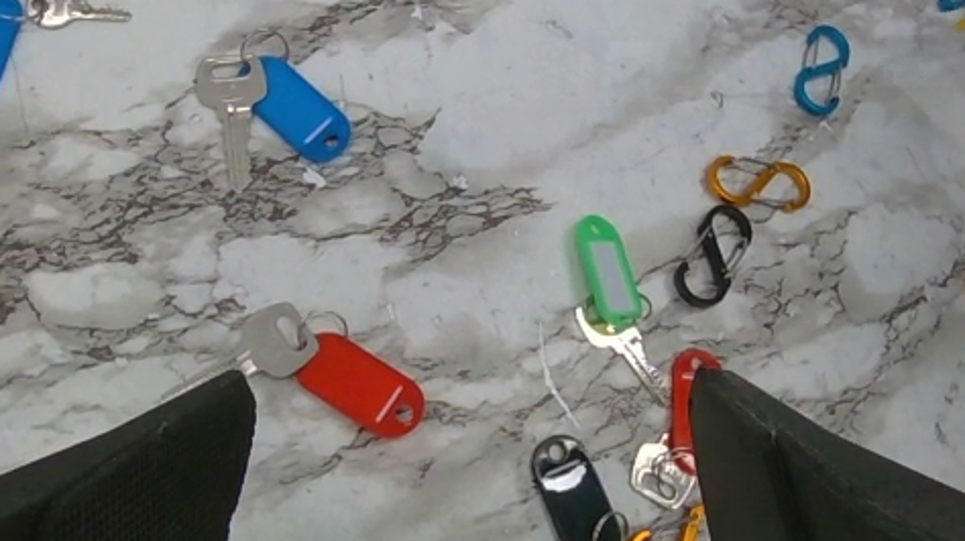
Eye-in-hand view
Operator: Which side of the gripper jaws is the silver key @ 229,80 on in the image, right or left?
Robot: Left
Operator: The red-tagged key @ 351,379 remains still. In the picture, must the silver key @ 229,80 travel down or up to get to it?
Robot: Down
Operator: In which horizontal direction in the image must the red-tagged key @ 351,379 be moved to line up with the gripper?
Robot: Right
